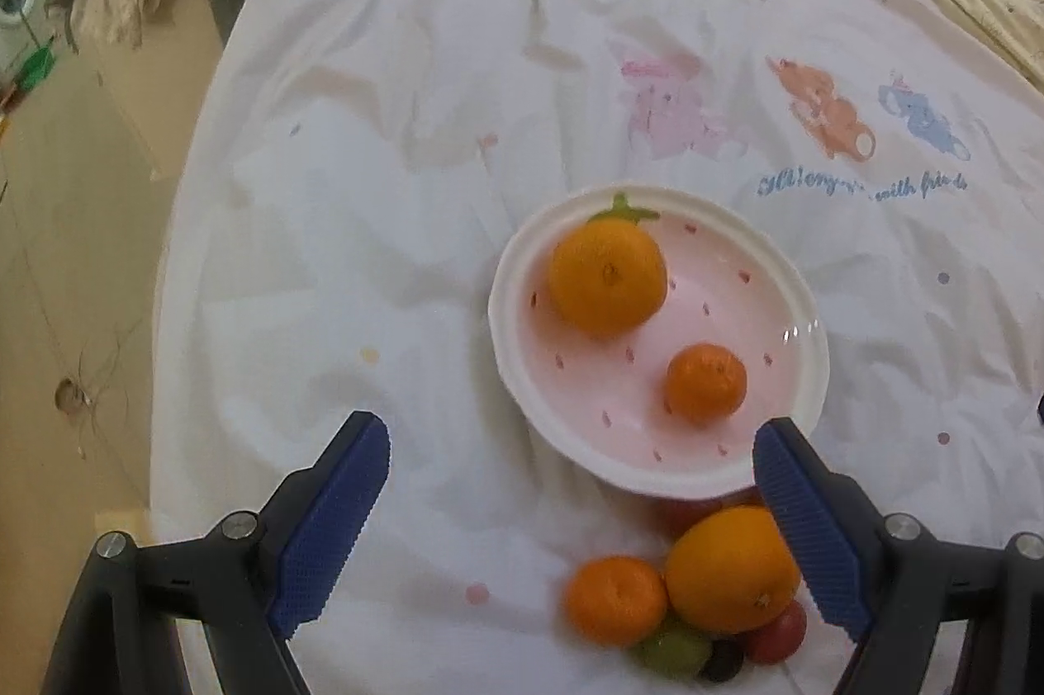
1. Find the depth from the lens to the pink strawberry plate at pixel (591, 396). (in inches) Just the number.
10
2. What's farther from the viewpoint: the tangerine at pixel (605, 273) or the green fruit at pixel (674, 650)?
tangerine
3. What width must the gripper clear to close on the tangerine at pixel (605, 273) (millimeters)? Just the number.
63
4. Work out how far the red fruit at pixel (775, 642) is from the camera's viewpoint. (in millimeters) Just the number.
181
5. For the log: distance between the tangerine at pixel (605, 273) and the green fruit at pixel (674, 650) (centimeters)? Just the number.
19
